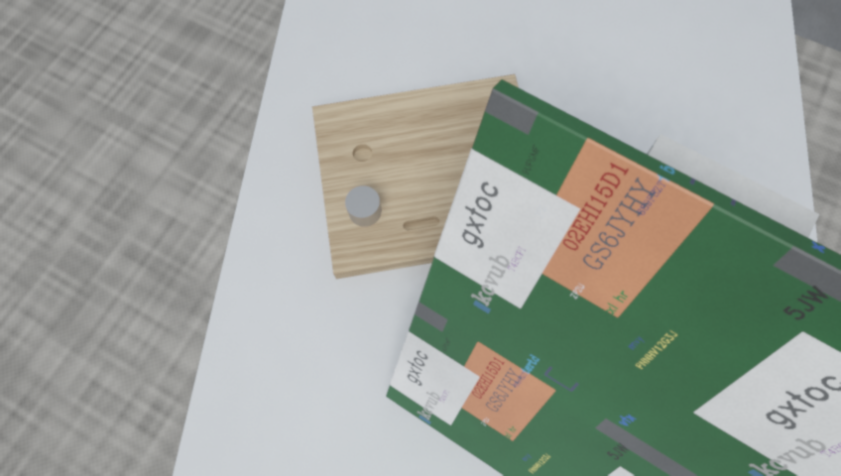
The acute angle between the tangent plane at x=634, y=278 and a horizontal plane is 67 degrees.
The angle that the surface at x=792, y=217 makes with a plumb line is 90 degrees.
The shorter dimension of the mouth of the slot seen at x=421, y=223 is 5 mm.
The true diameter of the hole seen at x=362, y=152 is 10 mm.
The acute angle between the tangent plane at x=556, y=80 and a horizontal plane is 0 degrees.
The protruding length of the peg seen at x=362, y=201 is 13 mm.
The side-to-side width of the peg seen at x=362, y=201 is 17 mm.
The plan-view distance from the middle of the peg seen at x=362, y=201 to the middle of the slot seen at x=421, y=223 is 30 mm.
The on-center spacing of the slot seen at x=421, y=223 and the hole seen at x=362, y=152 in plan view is 51 mm.
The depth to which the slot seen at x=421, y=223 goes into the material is 4 mm.
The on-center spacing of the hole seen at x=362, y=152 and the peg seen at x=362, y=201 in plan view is 34 mm.
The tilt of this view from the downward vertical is 20 degrees.
